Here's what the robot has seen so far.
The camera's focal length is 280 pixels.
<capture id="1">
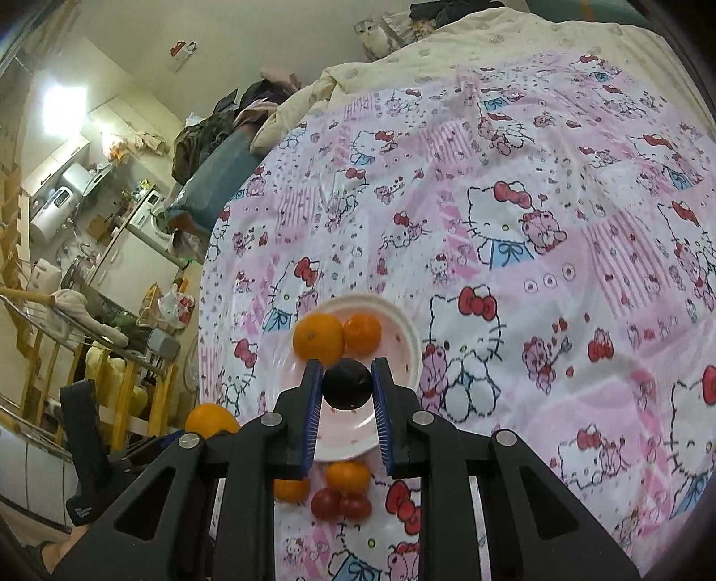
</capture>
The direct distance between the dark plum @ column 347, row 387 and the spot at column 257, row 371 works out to thirty centimetres.
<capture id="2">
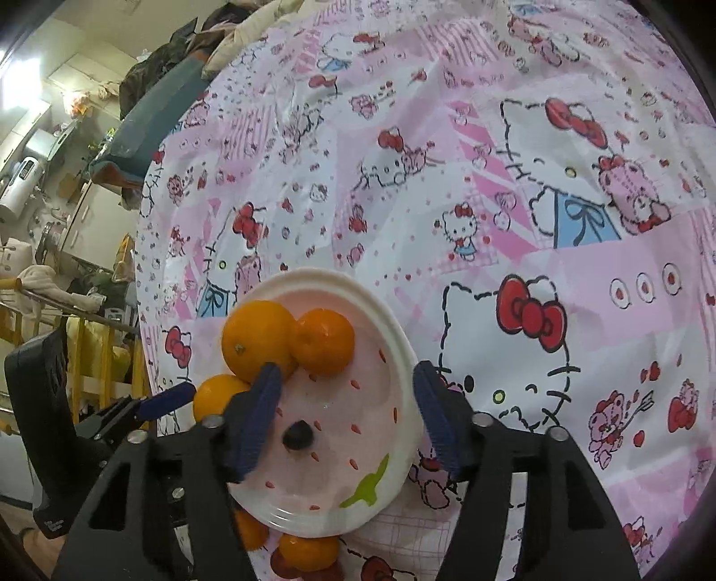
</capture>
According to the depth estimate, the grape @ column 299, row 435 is eighteen centimetres from the camera.
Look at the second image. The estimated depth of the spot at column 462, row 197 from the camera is sixteen centimetres.
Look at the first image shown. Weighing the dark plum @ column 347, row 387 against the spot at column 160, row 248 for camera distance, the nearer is the dark plum @ column 347, row 387.
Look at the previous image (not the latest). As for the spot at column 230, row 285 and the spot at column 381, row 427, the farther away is the spot at column 230, row 285.
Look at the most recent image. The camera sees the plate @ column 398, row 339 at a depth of fifteen centimetres.
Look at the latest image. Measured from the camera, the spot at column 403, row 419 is fourteen centimetres away.
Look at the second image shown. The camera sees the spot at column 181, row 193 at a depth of thirty-six centimetres.
